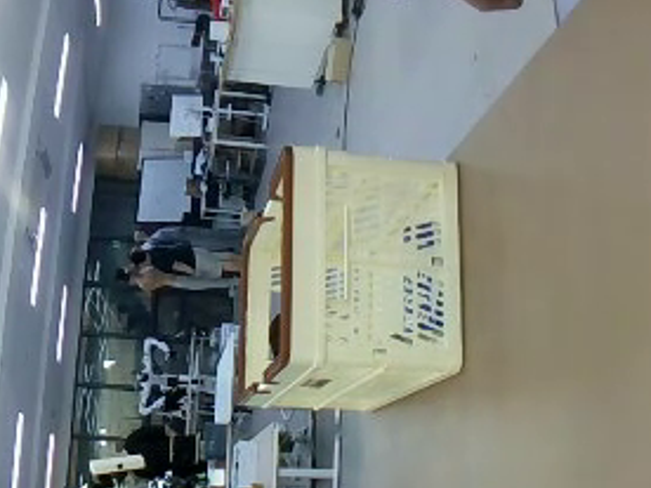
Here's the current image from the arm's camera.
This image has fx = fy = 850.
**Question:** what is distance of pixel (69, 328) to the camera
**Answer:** 4.92 m

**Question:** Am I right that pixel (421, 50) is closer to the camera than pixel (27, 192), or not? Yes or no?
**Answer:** yes

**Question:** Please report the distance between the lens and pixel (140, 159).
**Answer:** 5.16 m

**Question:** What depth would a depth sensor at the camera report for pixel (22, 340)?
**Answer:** 4.75 m

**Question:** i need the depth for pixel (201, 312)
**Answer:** 5.26 m

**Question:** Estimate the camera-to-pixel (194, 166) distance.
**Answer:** 5.13 m

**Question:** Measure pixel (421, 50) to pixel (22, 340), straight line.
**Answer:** 2.83 m

